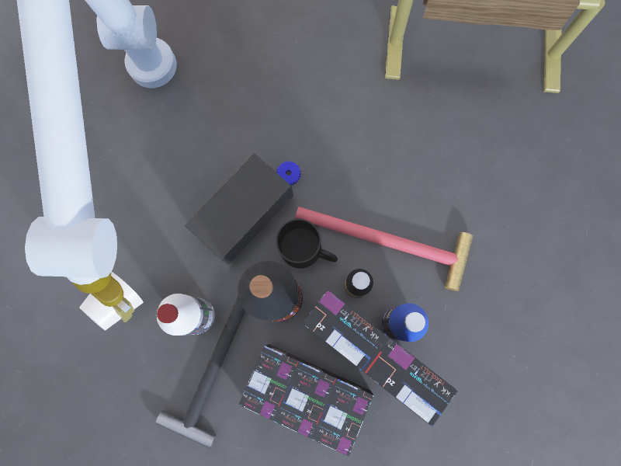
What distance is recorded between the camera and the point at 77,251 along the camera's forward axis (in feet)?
2.08

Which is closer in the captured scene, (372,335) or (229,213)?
(372,335)

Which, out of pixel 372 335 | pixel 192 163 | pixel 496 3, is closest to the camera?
pixel 372 335

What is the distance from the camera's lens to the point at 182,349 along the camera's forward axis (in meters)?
1.01

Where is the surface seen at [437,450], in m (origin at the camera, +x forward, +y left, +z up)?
(0.963, -0.231, -0.397)

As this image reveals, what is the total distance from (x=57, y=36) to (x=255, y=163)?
420 millimetres

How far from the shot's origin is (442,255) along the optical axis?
1.00 meters

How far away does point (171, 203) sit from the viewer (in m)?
1.06

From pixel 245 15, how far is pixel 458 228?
0.63m

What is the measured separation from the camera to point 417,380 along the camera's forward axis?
25.78 inches

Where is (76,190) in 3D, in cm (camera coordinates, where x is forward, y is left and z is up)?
(64.8, 28.7, 5.2)

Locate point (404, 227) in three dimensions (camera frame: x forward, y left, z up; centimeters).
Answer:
(103.6, -18.3, 1.0)

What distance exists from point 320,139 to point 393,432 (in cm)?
58.0

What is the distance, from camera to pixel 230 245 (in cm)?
96.3

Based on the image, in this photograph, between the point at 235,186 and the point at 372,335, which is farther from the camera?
the point at 235,186

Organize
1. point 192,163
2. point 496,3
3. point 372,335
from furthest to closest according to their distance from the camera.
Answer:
point 192,163
point 496,3
point 372,335

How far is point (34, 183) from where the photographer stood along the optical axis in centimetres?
107.2

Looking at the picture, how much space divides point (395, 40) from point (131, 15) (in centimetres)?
50.6

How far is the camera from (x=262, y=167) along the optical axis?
3.240 ft

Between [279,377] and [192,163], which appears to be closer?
[279,377]

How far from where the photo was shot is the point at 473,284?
101.3cm

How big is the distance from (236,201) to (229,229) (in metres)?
0.05

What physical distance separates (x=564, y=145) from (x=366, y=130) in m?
0.40
